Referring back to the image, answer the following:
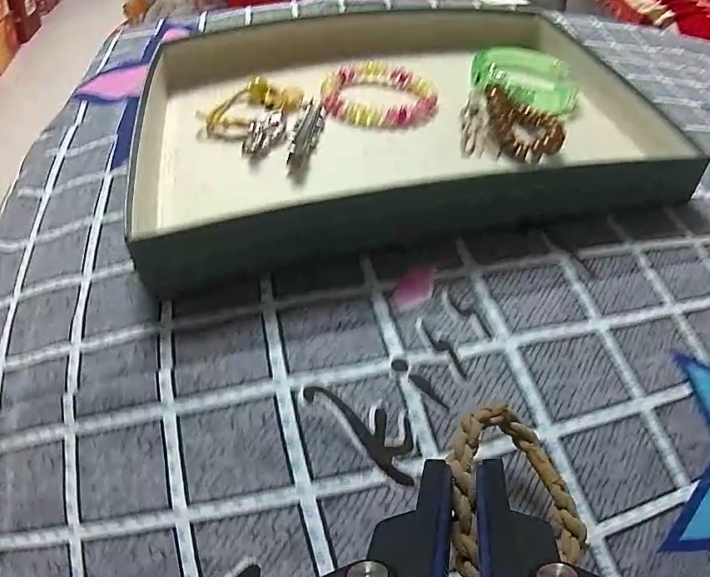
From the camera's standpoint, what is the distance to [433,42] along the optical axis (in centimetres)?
35.6

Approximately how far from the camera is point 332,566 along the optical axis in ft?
0.46

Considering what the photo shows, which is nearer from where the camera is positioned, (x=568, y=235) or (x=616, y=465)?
(x=616, y=465)

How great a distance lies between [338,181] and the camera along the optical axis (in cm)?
25.0

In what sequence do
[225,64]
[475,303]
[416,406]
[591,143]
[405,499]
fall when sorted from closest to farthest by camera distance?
[405,499]
[416,406]
[475,303]
[591,143]
[225,64]

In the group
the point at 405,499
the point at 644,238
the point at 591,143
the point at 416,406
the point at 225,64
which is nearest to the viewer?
the point at 405,499

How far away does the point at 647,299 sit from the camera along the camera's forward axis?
20.5 centimetres

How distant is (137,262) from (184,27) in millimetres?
328

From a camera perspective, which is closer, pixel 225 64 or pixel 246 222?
pixel 246 222

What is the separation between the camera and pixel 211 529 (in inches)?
5.78

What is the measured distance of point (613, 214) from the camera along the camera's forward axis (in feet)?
0.80

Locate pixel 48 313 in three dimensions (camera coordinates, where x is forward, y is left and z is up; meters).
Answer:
(0.206, 0.142, -0.007)

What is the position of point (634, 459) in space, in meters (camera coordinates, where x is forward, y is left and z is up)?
(0.156, -0.098, -0.061)

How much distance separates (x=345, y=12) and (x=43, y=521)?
348 mm

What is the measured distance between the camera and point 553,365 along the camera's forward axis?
183 mm

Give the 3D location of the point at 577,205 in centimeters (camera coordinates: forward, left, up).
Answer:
(23.0, -10.6, 4.2)

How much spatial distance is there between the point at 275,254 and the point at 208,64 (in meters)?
0.20

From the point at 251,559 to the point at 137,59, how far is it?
0.39m

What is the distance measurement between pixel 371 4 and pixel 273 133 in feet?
0.81

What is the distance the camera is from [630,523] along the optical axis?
141 millimetres

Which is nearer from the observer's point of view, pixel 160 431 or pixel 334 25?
pixel 160 431

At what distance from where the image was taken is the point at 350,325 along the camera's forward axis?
0.20 metres

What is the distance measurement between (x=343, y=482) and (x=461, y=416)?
47mm
